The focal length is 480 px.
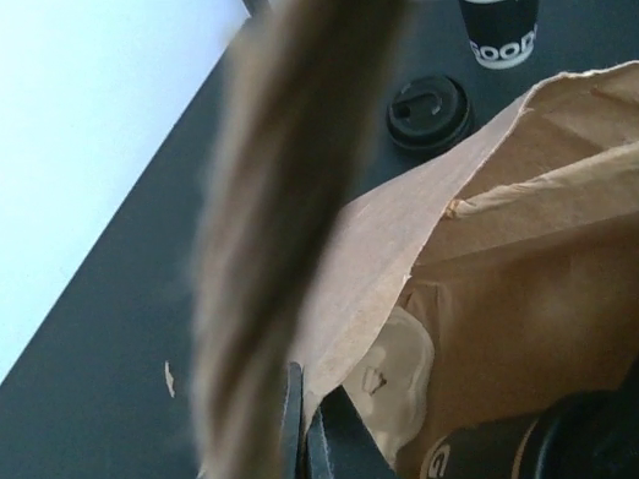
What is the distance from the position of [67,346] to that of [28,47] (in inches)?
13.98

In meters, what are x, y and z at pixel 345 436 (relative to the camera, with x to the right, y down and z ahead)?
(0.003, 0.026, 0.065)

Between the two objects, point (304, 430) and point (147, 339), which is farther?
point (147, 339)

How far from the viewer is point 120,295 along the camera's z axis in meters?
0.57

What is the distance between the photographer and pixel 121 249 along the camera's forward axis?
24.10 inches

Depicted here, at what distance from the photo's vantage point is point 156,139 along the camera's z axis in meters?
0.71

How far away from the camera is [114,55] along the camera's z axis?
0.63m

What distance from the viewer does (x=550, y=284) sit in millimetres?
254

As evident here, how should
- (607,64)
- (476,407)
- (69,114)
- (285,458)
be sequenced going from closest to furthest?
(285,458) < (476,407) < (607,64) < (69,114)

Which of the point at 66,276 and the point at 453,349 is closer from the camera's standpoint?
the point at 453,349

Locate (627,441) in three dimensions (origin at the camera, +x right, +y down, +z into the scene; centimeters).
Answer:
(9.9, 6.5, 15.8)

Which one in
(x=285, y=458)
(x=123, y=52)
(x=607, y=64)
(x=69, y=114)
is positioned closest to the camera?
(x=285, y=458)

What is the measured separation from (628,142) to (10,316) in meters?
0.65

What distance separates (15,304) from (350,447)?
646 mm

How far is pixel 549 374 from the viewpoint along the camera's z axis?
0.26 meters

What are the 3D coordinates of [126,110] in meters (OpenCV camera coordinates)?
(-0.273, -0.182, 0.663)

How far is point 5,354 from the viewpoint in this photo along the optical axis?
22.82 inches

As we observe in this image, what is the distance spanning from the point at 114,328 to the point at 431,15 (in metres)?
0.55

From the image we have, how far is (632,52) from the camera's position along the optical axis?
476mm

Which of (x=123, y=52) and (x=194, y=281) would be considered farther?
(x=123, y=52)

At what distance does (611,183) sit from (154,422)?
0.43 metres

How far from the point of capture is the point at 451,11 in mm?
610

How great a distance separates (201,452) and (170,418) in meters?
0.05
